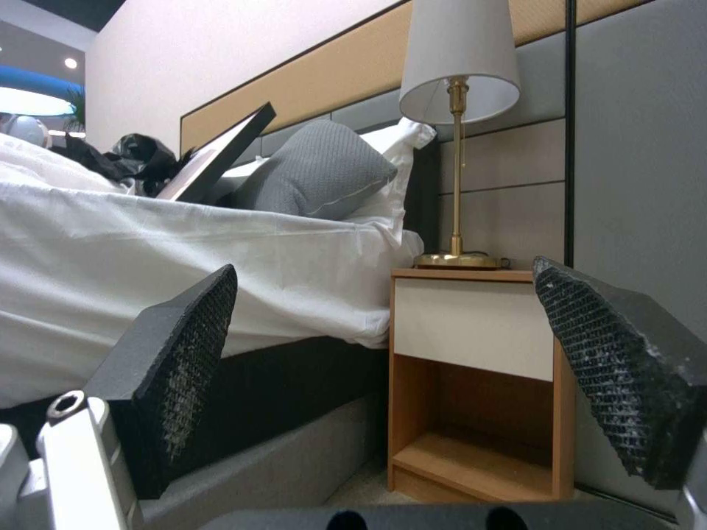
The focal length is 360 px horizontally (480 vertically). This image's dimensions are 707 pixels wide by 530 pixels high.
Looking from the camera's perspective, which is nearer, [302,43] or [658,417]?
[658,417]

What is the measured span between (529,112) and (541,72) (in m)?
0.073

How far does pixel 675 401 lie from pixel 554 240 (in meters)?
0.915

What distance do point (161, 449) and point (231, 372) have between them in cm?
47.0

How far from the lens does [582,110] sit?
80.3cm

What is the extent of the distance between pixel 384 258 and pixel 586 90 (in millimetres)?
543

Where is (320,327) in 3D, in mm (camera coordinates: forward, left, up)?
(597, 57, -81)

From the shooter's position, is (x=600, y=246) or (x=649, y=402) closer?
(x=649, y=402)

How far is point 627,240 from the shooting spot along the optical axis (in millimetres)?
769

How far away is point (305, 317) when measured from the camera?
562mm

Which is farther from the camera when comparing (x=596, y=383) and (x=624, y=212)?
(x=624, y=212)

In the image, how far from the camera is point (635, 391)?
0.265 ft

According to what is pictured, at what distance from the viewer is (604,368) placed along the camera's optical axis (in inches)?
3.55

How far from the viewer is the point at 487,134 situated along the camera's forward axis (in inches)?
37.79

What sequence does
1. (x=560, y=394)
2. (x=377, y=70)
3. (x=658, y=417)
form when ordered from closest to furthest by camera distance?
(x=658, y=417) < (x=560, y=394) < (x=377, y=70)

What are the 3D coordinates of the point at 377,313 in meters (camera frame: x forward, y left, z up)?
(0.738, -0.047, -0.079)

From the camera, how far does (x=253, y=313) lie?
1.634 ft

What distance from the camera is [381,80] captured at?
1.213 m

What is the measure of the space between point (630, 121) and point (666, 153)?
82 millimetres

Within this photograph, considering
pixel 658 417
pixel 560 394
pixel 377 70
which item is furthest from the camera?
pixel 377 70

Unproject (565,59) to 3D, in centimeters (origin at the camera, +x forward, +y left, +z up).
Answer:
(83.0, -49.4, 35.7)

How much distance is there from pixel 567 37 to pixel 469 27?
0.267 meters

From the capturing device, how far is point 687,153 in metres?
0.690
